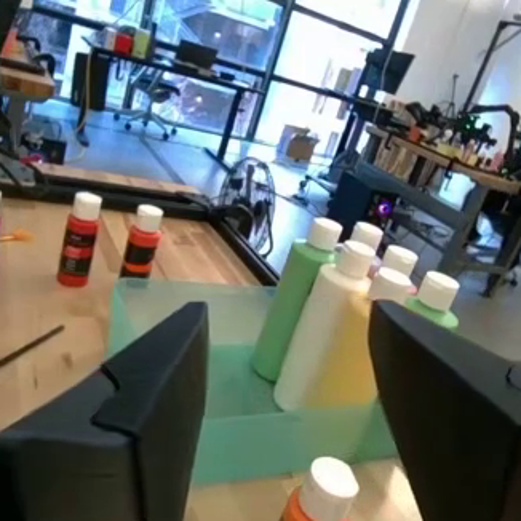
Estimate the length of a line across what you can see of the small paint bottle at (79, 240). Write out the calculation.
Real span ≈ 10.2 cm
Edges: (71, 284), (89, 192)
Span in pixels = √((89 − 71)² + (284 − 192)²) = 94 px
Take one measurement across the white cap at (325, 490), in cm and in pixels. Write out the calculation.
Real span ≈ 2.6 cm
Edges: (304, 480), (351, 502)
Span in pixels = √((351 − 304)² + (502 − 480)²) = 52 px
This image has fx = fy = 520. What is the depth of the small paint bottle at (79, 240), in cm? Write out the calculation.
Depth = focal length × real span ÷ span in pixels = 520 × 10.2 ÷ 94 = 56.4 cm
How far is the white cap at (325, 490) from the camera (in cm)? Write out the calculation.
Depth = focal length × real span ÷ span in pixels = 520 × 2.6 ÷ 52 = 26.0 cm
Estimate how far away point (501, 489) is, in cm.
6.4
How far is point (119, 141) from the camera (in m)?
4.292
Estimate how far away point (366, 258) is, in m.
0.423
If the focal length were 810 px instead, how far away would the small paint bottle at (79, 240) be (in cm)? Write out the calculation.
Depth = focal length × real span ÷ span in pixels = 810 × 10.2 ÷ 94 = 87.9 cm
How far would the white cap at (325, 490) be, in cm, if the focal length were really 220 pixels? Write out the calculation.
Depth = focal length × real span ÷ span in pixels = 220 × 2.6 ÷ 52 = 11.0 cm
